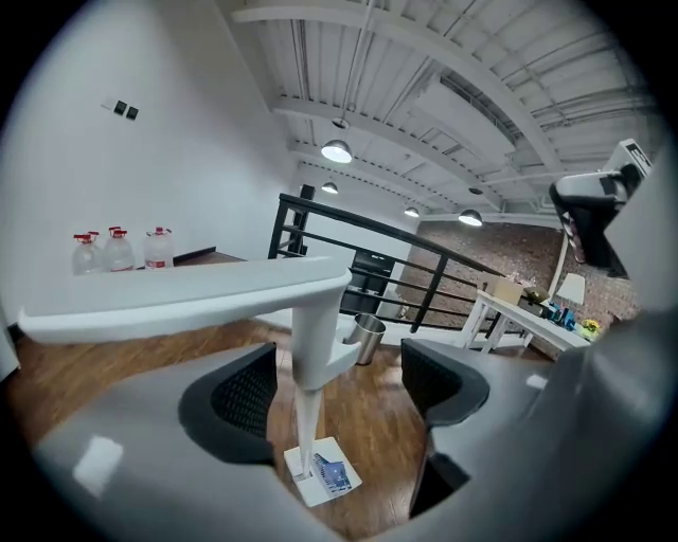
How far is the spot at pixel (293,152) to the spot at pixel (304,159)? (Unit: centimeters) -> The distance is about 95.1 cm.
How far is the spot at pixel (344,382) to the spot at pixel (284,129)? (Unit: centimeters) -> The distance is about 456.7 cm.
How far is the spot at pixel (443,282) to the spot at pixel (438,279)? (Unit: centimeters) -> The distance is about 428.4 cm.
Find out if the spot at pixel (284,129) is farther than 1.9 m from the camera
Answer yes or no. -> Yes.
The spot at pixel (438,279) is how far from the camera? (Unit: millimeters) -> I'd say 1345 mm.
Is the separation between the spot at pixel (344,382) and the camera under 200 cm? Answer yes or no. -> Yes.
